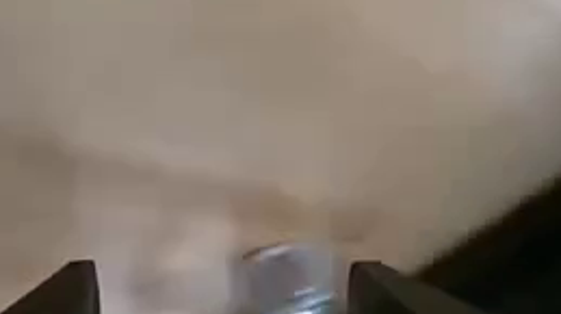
**Taking depth into account, what's the distance between pixel 150,148 and pixel 481,74? Roughly is fine.**
The direct distance between pixel 150,148 and pixel 481,74 works out to 5 cm.

**Which object, pixel 286,213 or pixel 252,50, has more distance to the camera?**
As for pixel 286,213 and pixel 252,50, the farther away is pixel 286,213.

**Say the depth of pixel 481,74. Roughly is fine.**
The distance between the camera and pixel 481,74 comes out to 12 cm.

**Range to pixel 24,263? Roughly is fine.**
The depth of pixel 24,263 is 12 cm.

**How far is pixel 150,148 from me, looking through this camera? Roughly is fine.**
Along the camera's viewing axis, pixel 150,148 is 11 cm out.

**Tell me which of pixel 144,109 and pixel 232,269 is more distant from the lens.**
Between pixel 144,109 and pixel 232,269, the greater distance from the camera belongs to pixel 232,269.

**Based on this photo, what's the distance between pixel 286,213 and pixel 24,263? Roughly is fine.**
The Euclidean distance from pixel 286,213 to pixel 24,263 measures 5 cm.

